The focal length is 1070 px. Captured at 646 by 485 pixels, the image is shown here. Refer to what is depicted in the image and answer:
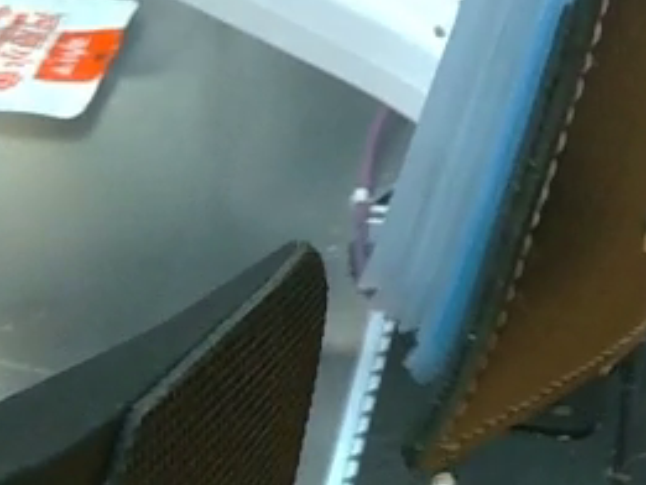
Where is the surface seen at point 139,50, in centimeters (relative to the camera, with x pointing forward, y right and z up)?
(69.7, -11.0, 12.1)

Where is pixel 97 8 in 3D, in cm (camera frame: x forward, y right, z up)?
(71.5, -13.9, 15.0)

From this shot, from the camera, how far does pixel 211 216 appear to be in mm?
607

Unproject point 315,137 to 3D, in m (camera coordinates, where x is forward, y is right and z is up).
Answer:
(0.627, -0.002, 0.061)

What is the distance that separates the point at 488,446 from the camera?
1.626 feet

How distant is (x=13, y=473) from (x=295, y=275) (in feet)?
0.197

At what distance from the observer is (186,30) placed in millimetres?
699

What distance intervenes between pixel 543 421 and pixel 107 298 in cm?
23.5

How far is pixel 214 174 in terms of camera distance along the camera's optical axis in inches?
24.58

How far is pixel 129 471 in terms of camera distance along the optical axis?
8.9cm

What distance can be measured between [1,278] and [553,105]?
54.0 cm

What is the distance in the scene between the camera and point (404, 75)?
1.408 feet

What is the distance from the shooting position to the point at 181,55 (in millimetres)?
689

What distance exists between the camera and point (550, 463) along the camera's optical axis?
486mm

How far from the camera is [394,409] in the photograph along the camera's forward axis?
1.692 feet
